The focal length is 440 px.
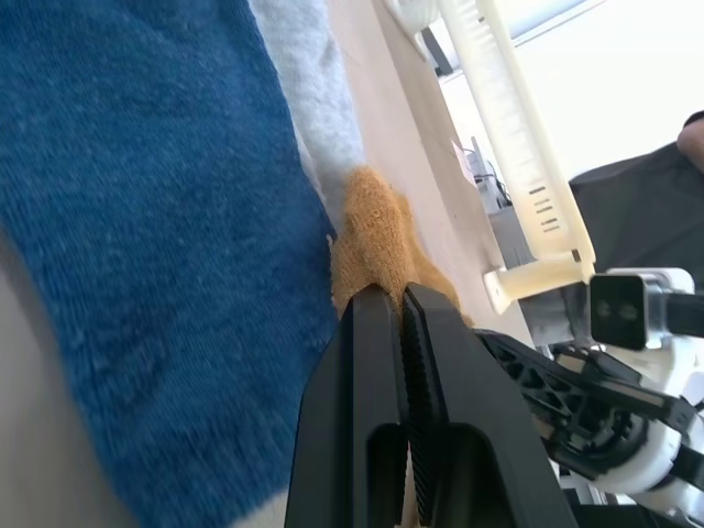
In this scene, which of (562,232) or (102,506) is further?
(562,232)

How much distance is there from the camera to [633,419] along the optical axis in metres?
0.203

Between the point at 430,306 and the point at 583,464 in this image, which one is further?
the point at 583,464

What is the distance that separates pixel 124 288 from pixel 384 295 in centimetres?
5.1

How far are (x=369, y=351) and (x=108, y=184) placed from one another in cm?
6.3

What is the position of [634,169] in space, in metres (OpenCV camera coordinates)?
(0.568, -0.196, 0.876)

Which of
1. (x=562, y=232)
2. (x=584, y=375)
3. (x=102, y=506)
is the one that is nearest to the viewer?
(x=102, y=506)

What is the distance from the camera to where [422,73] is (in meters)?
0.535

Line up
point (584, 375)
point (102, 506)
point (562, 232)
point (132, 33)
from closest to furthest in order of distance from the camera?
point (102, 506) → point (132, 33) → point (584, 375) → point (562, 232)

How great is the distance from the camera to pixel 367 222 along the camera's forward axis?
0.338ft

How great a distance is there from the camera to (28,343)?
0.070 m

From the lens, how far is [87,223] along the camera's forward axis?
81 millimetres

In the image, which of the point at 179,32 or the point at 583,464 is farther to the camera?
the point at 583,464

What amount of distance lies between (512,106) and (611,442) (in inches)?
11.67

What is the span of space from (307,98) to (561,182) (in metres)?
0.294

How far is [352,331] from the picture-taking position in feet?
0.249

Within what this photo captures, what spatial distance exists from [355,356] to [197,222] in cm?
5.4

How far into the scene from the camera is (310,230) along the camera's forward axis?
133 mm

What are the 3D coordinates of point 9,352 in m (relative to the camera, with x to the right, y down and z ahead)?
(-0.055, 0.014, 0.068)

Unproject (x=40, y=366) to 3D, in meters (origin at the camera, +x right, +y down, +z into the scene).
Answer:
(-0.052, 0.017, 0.071)

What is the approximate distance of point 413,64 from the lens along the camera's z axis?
49.4cm

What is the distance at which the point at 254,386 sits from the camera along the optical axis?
9.7 centimetres

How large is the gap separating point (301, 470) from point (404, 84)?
403 millimetres
